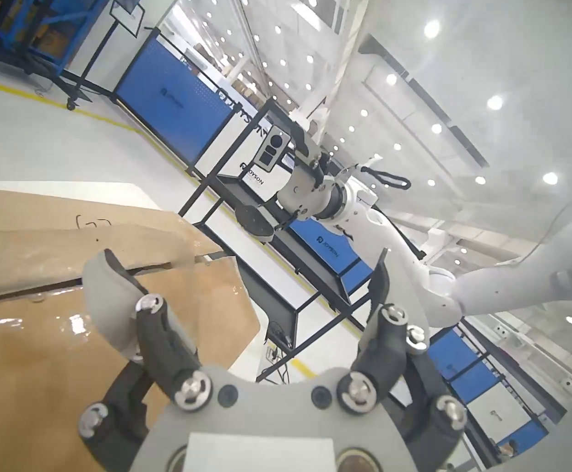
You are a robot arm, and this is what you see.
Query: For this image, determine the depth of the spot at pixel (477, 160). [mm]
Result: Somewhere near 3669 mm.
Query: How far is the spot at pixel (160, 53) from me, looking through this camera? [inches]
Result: Somewhere near 107.6 in.
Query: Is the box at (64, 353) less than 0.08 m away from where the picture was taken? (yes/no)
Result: No.
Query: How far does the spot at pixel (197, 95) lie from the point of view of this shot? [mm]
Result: Its depth is about 2819 mm.
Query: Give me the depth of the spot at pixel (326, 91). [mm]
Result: Estimated at 4599 mm.
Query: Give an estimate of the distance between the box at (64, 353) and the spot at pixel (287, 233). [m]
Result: That's roughly 1.056 m.
